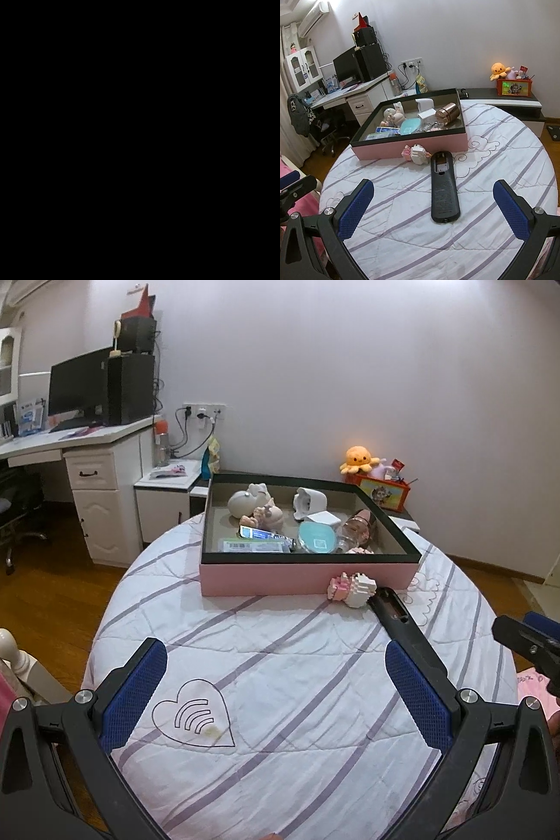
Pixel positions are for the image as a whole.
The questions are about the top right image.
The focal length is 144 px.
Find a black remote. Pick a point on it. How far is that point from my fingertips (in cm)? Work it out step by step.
Where the fingertips would meet: pixel (433, 179), depth ≈ 12.9 cm
Black remote: pixel (445, 190), depth ≈ 22.3 cm
Ahead = object depth − fingertip depth = 22.3 − 12.9 = 9.4 cm
Right of the fingertips ≈ 1.9 cm
Down from the fingertips ≈ 4.5 cm
Total distance = √(ahead² + right² + down²) = √(9.4² + 1.9² + 4.5²) = 10.6 cm
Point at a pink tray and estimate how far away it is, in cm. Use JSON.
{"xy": [383, 150], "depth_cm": 31.3}
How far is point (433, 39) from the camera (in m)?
1.129
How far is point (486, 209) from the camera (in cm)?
18.7
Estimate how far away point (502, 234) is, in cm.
14.8
